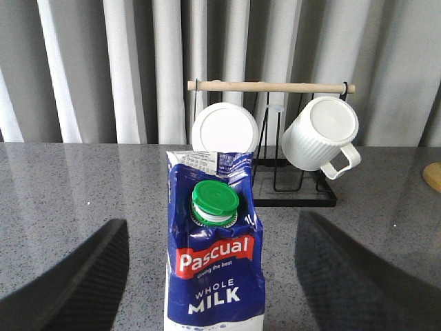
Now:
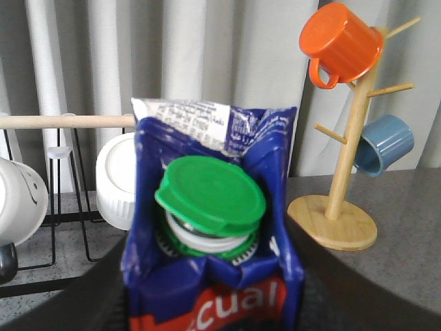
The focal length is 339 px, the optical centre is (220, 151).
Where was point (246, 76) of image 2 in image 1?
[391, 53]
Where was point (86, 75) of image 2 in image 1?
[261, 52]
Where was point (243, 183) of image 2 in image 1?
moved
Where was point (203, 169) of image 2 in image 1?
moved
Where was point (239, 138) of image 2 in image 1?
moved
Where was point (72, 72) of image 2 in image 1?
[252, 50]
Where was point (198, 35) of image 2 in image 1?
[362, 18]
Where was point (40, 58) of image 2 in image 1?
[235, 39]
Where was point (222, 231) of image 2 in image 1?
moved
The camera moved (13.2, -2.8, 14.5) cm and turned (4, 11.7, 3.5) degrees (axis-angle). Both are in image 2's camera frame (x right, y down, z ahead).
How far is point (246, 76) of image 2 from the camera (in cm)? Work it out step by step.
In image 1: (391, 53)
Lens distortion: small
With the camera's turn undone = (391, 53) rotated by (-4, -11.7, -3.5) degrees = (304, 77)
Parallax in x = 304 - 246 = 58 px
Pixels from centre = 304 - 220 = 84 px
Depth = (focal length * move right - pixels from centre * move ahead) / parallax = (339 * 13.2 - 84 * 14.5) / 58 = (4474.8 - 1218) / 58 = 3256.8 / 58 = 56.2 cm
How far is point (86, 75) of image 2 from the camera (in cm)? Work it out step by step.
In image 1: (261, 52)
Lens distortion: small
With the camera's turn undone = (261, 52) rotated by (-4, -11.7, -3.5) degrees = (186, 77)
Parallax in x = 186 - 86 = 100 px
Pixels from centre = 186 - 220 = -34 px
Depth = (focal length * move right - pixels from centre * move ahead) / parallax = (339 * 13.2 - (-34) * 14.5) / 100 = (4474.8 - (-493)) / 100 = 4967.8 / 100 = 49.7 cm
